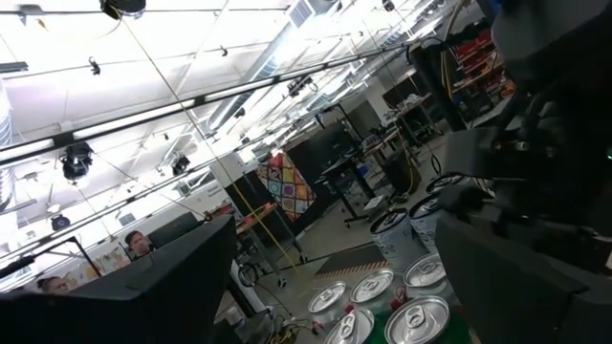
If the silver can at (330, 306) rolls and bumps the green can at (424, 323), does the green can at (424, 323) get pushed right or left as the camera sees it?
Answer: Right.
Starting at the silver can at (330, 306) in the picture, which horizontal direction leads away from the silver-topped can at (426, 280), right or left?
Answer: Left.
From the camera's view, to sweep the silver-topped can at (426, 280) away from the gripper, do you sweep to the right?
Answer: Yes.
